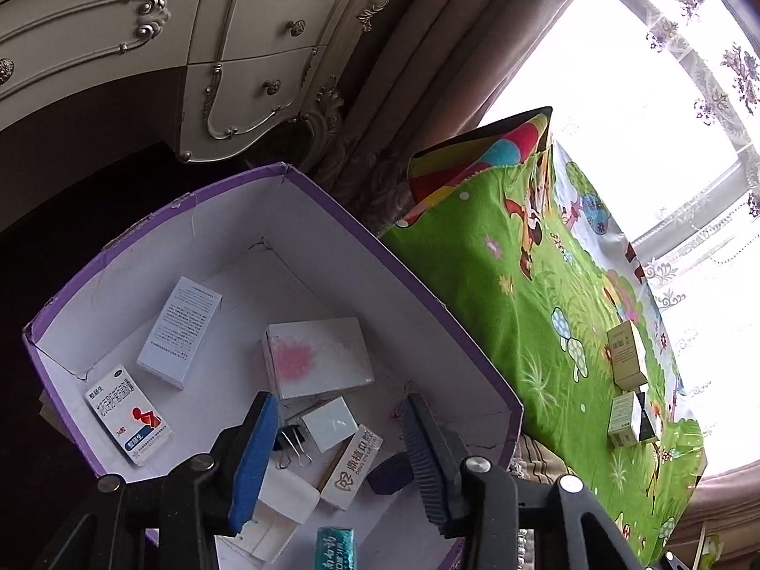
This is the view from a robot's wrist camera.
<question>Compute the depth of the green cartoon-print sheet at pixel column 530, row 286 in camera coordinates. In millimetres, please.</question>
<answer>roughly 333 millimetres</answer>
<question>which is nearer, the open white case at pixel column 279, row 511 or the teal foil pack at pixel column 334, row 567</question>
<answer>the teal foil pack</answer>
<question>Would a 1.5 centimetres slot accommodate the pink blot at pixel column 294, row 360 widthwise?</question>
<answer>no</answer>
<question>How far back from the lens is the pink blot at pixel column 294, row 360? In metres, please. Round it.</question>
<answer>roughly 0.27 metres</answer>
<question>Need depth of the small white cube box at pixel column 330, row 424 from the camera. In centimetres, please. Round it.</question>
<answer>roughly 25 centimetres</answer>
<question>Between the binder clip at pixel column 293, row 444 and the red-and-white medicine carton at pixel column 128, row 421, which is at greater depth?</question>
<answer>the binder clip</answer>
